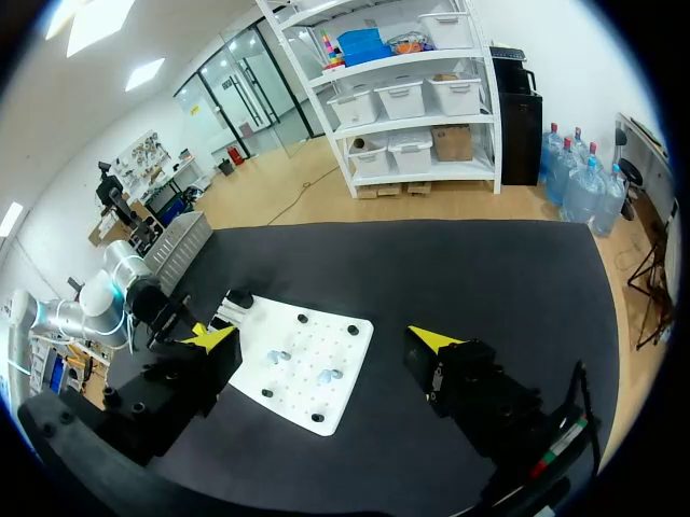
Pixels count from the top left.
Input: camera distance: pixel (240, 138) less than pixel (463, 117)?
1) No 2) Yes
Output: 1)
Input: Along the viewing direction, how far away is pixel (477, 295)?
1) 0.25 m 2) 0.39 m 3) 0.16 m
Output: 1)
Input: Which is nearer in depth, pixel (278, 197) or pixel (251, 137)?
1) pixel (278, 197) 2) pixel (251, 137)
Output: 1)
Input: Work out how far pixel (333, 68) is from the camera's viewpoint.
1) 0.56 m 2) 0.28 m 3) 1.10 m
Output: 3)
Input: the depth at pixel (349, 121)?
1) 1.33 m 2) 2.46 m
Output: 1)
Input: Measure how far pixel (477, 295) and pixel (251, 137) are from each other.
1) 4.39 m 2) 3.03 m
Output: 1)
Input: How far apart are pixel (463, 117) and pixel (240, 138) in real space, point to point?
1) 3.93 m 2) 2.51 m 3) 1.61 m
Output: 1)
